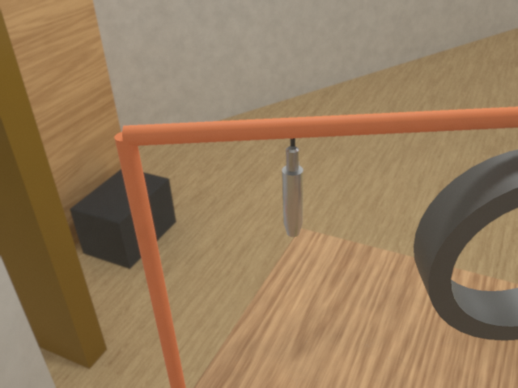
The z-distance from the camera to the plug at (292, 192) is 23.2 cm.
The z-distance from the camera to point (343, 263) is 66.1 cm.
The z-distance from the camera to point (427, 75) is 346.8 cm.
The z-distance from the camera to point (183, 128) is 21.8 cm.
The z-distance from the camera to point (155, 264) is 25.8 cm.
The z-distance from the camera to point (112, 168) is 228.2 cm.
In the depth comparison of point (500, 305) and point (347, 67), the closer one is point (500, 305).
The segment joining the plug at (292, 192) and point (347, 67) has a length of 332.3 cm.
